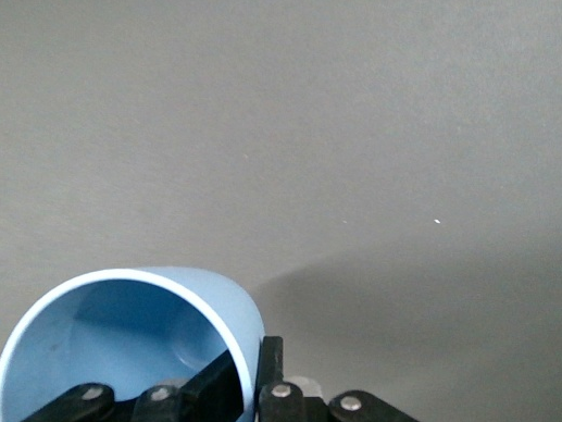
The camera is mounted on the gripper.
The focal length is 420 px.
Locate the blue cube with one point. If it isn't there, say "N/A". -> N/A
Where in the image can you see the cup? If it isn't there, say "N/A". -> x=113, y=335
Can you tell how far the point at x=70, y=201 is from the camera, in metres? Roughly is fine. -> roughly 0.31 meters
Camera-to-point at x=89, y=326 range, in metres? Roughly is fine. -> roughly 0.16 meters
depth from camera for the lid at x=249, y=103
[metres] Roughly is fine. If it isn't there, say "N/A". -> N/A
